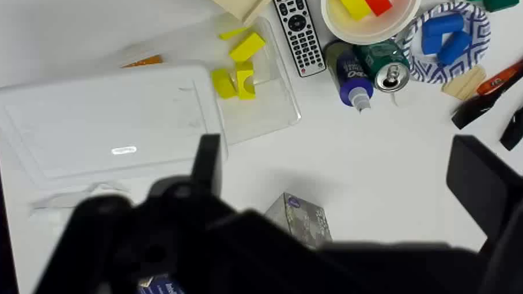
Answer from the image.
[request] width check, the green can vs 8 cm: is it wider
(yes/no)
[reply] No
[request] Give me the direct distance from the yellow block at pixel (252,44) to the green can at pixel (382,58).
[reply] Approx. 21 cm
